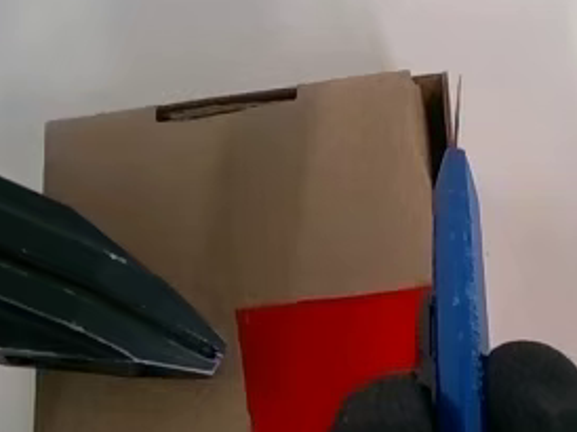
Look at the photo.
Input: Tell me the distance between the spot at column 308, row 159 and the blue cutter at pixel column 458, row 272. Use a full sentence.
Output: Going straight from the spot at column 308, row 159 to the blue cutter at pixel column 458, row 272 covers 102 mm.
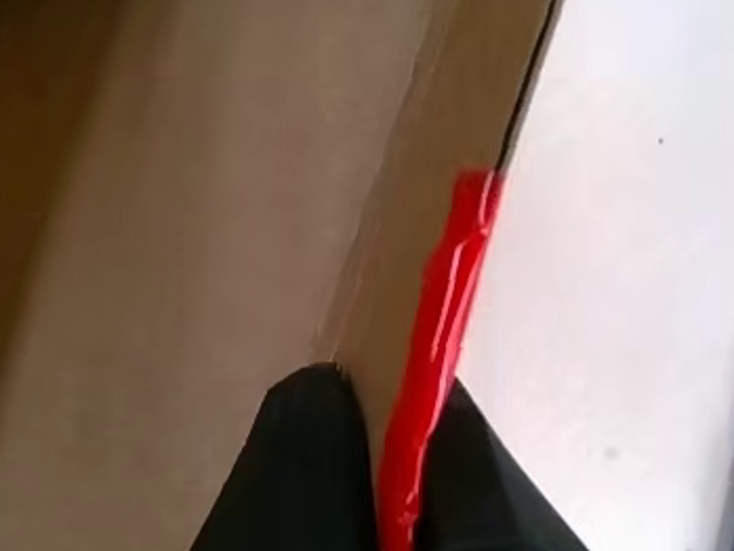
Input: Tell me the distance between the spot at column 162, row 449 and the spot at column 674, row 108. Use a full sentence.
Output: Going straight from the spot at column 162, row 449 to the spot at column 674, row 108 covers 173 mm.
